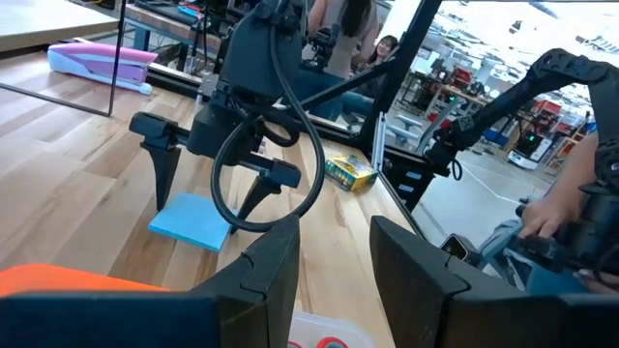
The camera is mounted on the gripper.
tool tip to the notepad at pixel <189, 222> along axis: 21.5 cm.
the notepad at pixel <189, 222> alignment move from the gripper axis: Left by 14.9 cm and down by 11.3 cm.
